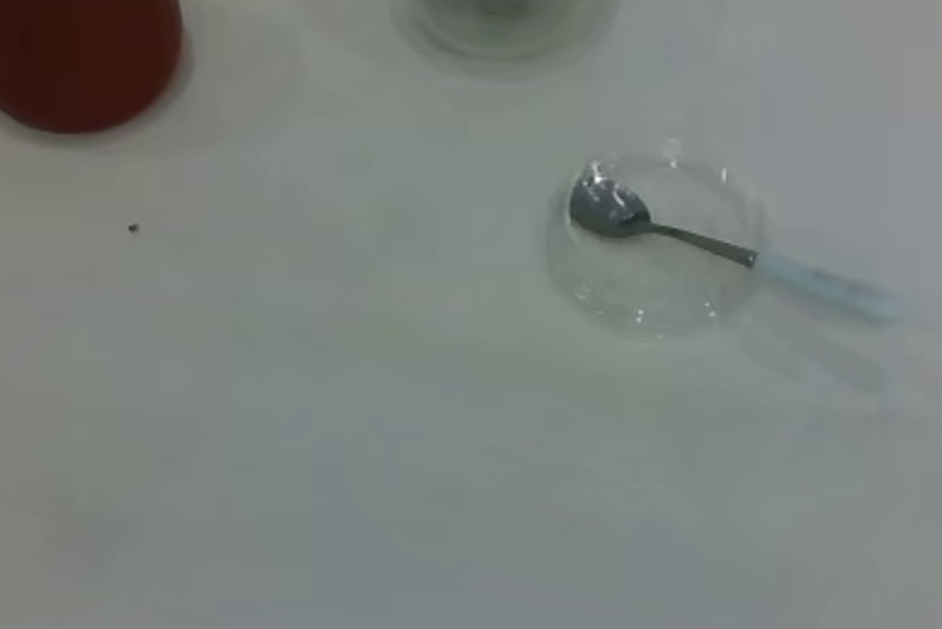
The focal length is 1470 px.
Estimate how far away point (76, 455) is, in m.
0.54
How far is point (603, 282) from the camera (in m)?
0.57
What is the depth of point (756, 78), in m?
0.62
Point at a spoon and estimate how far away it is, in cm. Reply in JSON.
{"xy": [605, 207], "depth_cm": 58.9}
